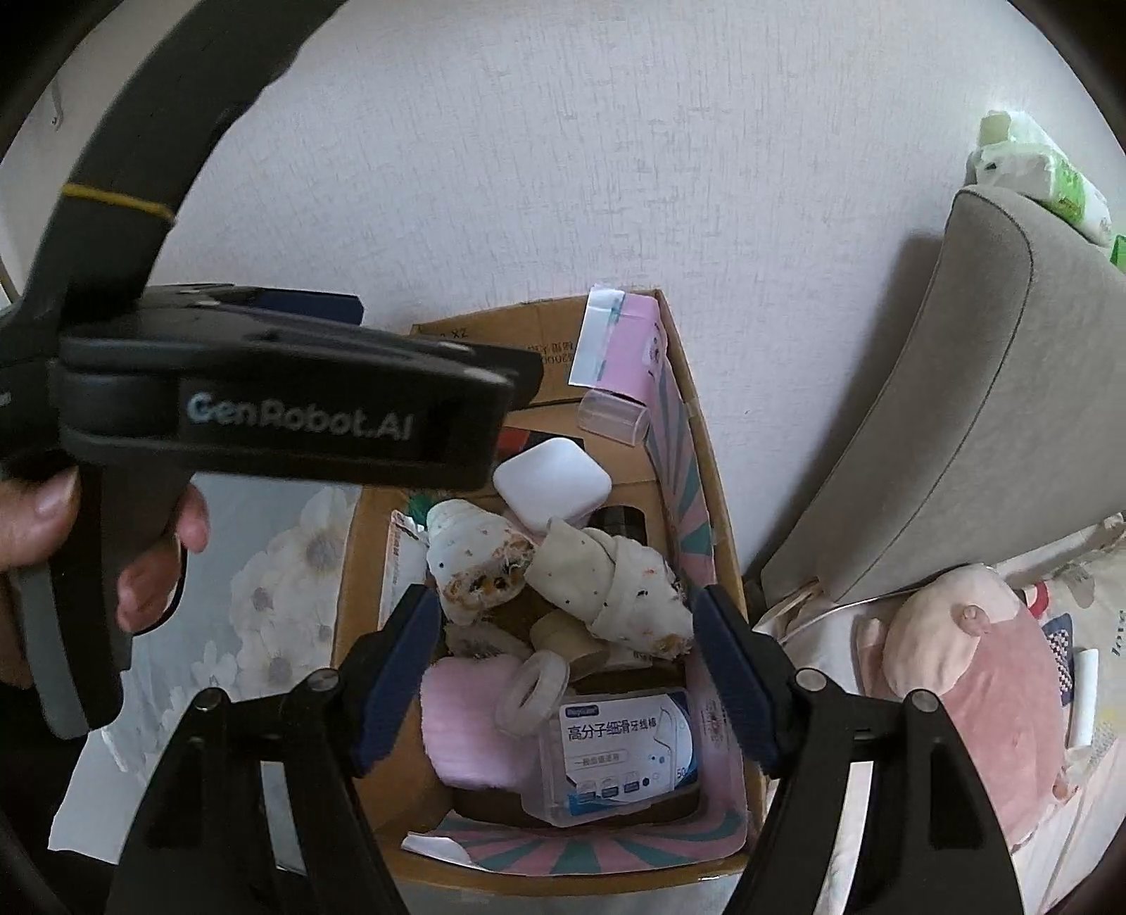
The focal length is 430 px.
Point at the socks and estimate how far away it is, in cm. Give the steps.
Pixel: (599, 571)
Edges: (597, 637), (634, 540)
Apparent size = √((634 - 597)² + (637 - 540)²) = 104 px
True size ≈ 4.3 cm
Depth = focal length · true size / apparent size = 430 · 4.3 / 104 = 17.8 cm
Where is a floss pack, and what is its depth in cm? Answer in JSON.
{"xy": [623, 749], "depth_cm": 13.9}
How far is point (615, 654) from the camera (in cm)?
18.5
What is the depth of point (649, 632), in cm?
16.5
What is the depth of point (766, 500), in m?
0.472
